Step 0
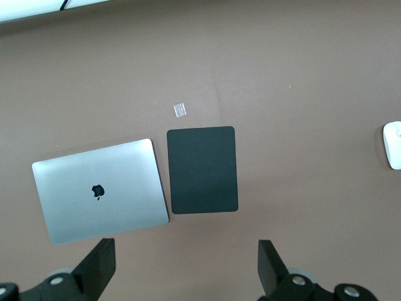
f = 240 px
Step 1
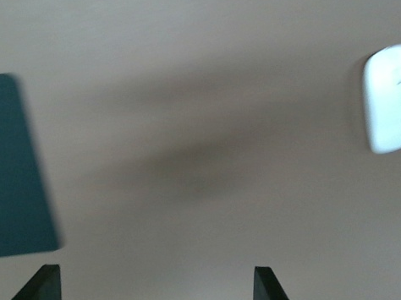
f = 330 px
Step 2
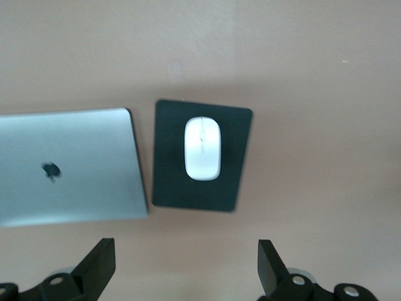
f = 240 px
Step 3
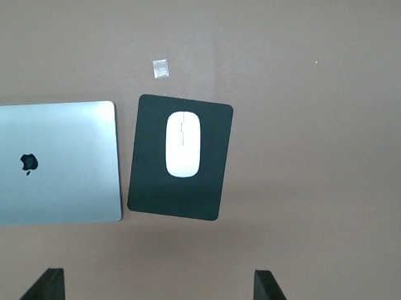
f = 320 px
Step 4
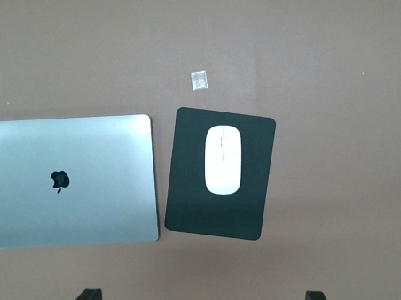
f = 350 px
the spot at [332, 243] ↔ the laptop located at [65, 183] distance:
45.5 cm
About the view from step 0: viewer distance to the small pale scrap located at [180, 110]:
58.0 cm
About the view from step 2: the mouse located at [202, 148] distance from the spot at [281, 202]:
19.7 cm
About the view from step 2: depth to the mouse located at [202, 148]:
41.6 cm
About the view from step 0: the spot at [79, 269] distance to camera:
11.5 cm
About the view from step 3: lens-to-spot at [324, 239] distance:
58.8 cm
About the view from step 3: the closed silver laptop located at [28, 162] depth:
53.8 cm
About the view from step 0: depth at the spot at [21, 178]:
60.4 cm
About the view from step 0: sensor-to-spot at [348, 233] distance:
58.6 cm
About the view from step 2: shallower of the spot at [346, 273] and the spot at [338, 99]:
the spot at [338, 99]
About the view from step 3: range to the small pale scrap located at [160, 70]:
54.5 cm
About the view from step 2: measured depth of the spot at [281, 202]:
47.5 cm
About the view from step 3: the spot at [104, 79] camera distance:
54.2 cm
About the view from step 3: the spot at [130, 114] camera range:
55.0 cm
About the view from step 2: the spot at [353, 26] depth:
36.1 cm
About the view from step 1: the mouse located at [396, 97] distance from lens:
34.7 cm
